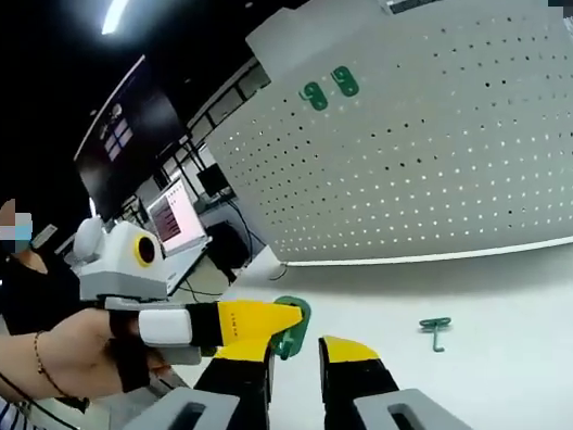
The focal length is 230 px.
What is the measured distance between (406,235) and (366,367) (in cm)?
32.4

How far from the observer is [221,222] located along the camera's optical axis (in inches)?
109.35

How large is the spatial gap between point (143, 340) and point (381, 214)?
1.166ft

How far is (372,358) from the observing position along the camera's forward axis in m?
0.075

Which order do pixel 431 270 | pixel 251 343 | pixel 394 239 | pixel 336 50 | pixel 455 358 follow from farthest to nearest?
pixel 394 239 → pixel 431 270 → pixel 336 50 → pixel 455 358 → pixel 251 343

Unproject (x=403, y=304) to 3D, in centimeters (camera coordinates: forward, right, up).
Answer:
(29.6, 17.7, -13.4)

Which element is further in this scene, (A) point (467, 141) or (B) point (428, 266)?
(B) point (428, 266)

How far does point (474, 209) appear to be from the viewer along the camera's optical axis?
25.0 cm

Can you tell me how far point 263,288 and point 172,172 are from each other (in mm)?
6401

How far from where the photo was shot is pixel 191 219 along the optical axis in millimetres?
746

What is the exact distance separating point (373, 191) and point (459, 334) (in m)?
0.247

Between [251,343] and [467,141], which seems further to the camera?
[467,141]

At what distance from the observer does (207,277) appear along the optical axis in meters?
3.037

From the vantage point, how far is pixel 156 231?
89.5 cm

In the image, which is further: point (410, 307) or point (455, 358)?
point (410, 307)

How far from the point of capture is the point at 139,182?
2.205 feet

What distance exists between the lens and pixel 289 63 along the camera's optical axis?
8.049 ft

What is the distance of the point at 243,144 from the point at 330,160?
0.181 meters

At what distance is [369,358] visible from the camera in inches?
2.96

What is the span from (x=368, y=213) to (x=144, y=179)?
695 millimetres

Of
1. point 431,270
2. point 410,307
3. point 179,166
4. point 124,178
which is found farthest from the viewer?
point 179,166

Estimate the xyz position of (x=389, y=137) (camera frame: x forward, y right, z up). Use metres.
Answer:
(0.279, 0.138, 0.108)

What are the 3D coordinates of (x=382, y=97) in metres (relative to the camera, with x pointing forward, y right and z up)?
(0.252, 0.123, 0.156)
